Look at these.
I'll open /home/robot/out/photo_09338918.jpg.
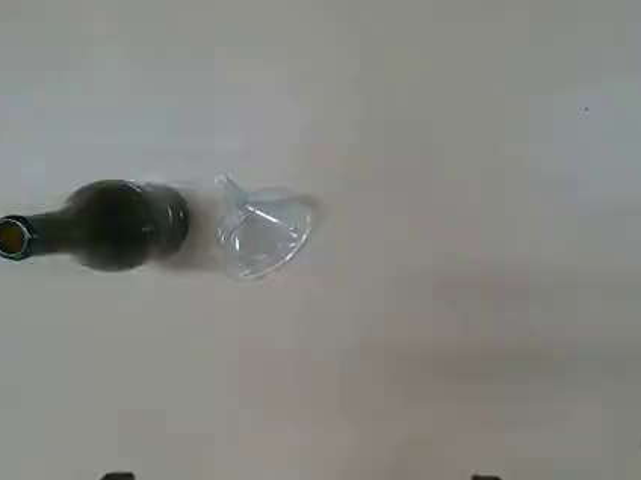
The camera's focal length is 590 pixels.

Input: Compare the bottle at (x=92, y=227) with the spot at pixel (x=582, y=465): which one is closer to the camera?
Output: the bottle at (x=92, y=227)
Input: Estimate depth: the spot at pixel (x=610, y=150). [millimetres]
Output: 655 millimetres
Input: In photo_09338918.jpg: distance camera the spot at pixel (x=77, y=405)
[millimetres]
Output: 690 millimetres
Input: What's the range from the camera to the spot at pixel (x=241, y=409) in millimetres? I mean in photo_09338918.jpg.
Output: 684 millimetres
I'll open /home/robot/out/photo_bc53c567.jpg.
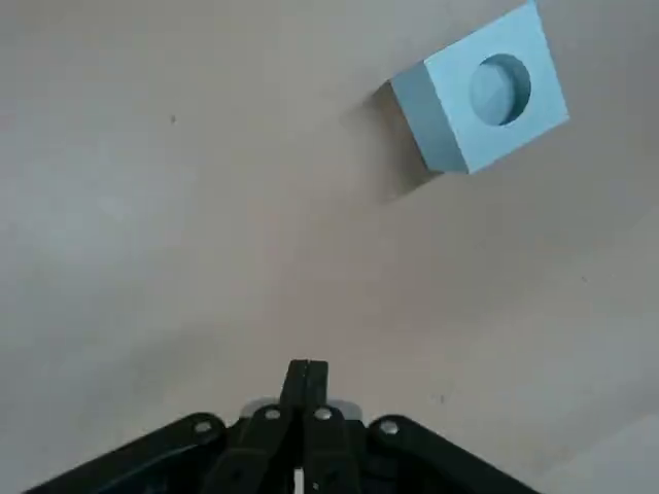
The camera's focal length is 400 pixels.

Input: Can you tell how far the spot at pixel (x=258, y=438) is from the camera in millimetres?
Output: 97 millimetres
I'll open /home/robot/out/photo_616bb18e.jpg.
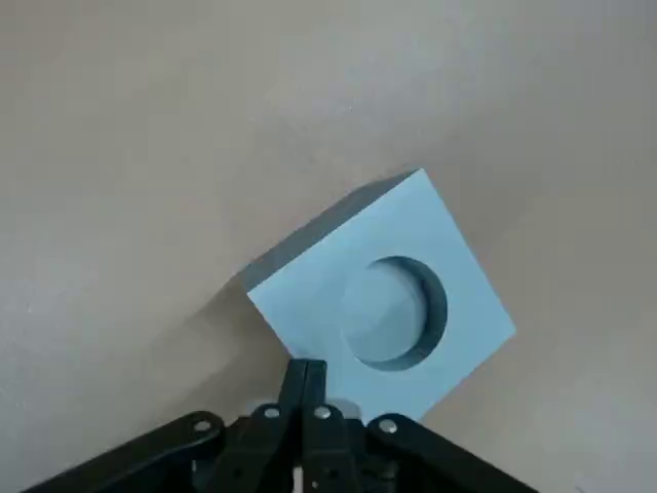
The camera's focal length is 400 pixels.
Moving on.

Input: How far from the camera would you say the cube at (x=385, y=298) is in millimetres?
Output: 181 millimetres
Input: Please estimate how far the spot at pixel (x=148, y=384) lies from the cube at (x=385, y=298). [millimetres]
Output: 143 millimetres
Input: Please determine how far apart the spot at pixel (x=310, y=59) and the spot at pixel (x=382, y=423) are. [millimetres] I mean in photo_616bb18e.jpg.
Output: 205 millimetres
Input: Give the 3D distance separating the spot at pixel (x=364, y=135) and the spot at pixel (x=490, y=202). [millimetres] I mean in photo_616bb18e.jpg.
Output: 97 millimetres
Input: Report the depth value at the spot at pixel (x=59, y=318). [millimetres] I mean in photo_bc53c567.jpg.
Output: 369 millimetres
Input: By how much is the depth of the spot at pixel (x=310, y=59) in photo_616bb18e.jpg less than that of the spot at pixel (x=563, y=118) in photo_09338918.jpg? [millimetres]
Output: 423 millimetres
